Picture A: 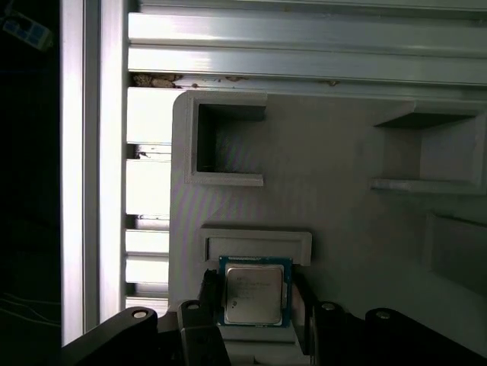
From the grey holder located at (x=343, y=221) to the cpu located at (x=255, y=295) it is 6.2 centimetres.
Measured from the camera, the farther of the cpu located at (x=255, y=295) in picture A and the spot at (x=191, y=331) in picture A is the cpu located at (x=255, y=295) in picture A.
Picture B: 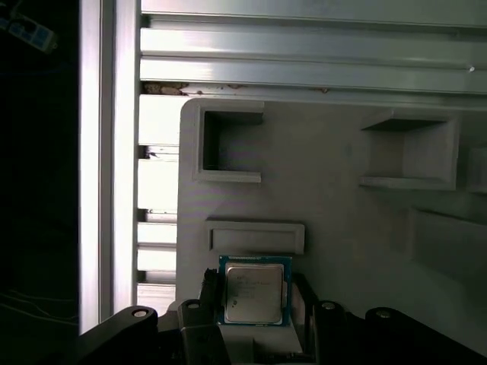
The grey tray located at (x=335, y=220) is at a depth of 18.4 centimetres.
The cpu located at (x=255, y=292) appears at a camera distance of 15.4 centimetres.
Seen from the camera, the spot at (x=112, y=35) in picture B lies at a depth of 18.5 centimetres.
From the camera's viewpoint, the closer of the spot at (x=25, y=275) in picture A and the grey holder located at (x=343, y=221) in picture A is the grey holder located at (x=343, y=221) in picture A.
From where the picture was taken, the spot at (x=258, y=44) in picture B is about 18.4 centimetres away.
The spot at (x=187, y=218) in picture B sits 18.4 centimetres from the camera.
